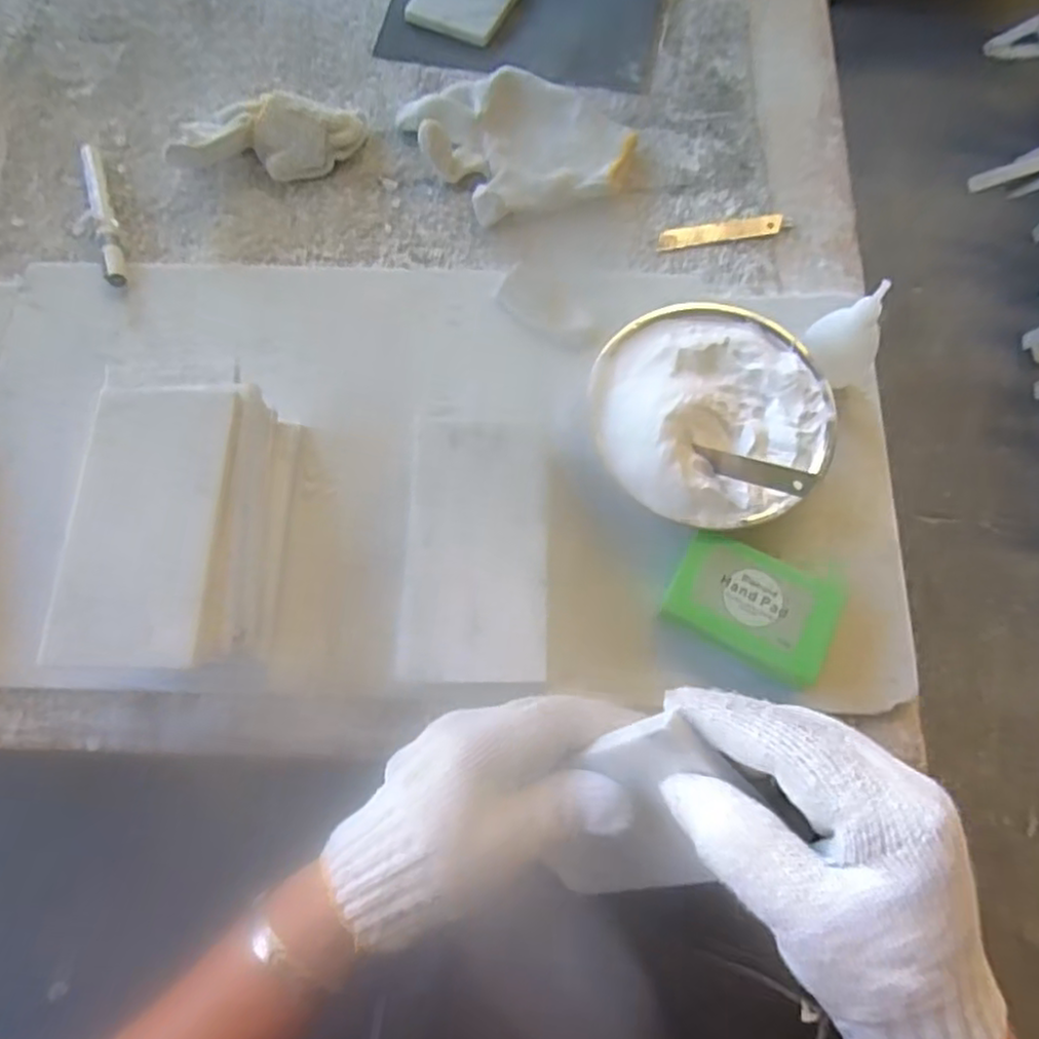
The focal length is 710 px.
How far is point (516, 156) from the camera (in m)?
0.523
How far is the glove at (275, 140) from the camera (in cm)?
53.5
